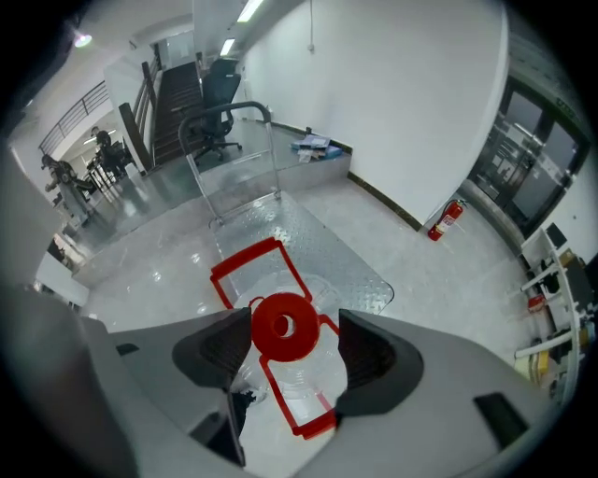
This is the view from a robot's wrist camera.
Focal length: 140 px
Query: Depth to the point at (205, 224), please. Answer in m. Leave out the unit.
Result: 1.132
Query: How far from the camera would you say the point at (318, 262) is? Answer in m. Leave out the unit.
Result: 0.712
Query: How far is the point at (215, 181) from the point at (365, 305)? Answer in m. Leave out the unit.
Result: 1.019
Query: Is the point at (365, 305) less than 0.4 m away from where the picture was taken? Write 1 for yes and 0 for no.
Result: 0
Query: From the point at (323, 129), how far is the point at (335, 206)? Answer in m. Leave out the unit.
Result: 1.216
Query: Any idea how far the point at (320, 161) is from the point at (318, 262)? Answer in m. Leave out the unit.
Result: 1.087
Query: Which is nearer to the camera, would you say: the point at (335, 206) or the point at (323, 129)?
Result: point at (335, 206)
